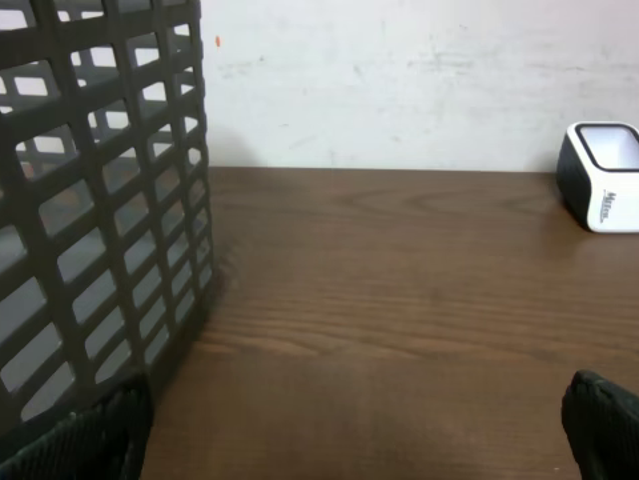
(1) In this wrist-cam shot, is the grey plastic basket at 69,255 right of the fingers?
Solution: nope
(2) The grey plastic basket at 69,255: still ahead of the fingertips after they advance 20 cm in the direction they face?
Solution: nope
